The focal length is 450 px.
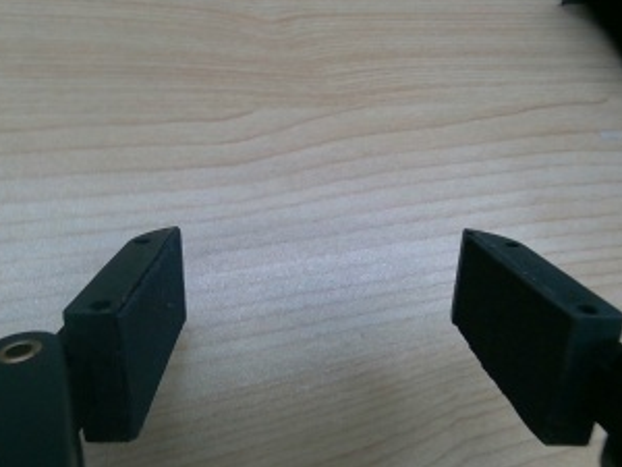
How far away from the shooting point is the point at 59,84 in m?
0.14

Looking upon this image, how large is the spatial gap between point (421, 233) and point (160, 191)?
3.24 inches

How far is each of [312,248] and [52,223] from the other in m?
0.07

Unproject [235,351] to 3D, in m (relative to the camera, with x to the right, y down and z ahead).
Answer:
(-0.020, 0.030, 0.115)

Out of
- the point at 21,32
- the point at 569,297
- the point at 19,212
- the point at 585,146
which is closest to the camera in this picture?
the point at 569,297

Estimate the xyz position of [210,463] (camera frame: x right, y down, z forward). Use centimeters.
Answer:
(-2.3, 5.3, 10.1)

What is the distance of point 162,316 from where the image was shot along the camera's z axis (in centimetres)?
8.2

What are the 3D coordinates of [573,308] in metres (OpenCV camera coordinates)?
(0.039, 0.011, 0.069)

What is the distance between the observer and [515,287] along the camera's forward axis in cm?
8.0

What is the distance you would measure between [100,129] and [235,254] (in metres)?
0.06

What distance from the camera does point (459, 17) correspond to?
21.1 centimetres

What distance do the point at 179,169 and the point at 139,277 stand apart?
70 millimetres

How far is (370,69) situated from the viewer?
0.18m

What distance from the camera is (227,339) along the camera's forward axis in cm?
11.5

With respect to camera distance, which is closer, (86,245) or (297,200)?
(86,245)

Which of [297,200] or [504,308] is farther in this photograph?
[297,200]

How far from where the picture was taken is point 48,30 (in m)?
0.15

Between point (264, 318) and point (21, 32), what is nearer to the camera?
point (264, 318)

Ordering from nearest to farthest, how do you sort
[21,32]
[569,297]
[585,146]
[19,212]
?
[569,297]
[19,212]
[21,32]
[585,146]

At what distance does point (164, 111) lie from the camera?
146 mm

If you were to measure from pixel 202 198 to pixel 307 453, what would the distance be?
0.248ft

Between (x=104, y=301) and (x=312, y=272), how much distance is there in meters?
0.07

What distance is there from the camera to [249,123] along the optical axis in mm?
152
